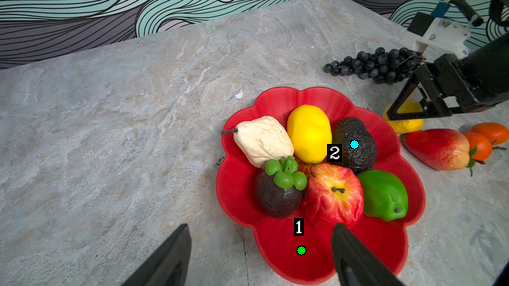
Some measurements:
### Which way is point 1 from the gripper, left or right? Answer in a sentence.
I'd say right.

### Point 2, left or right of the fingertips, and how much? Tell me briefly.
Maybe 0.124 metres to the right.

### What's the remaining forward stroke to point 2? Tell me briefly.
Around 0.145 metres to go.

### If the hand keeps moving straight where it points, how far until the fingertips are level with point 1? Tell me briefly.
0.063 metres from the fingertips.

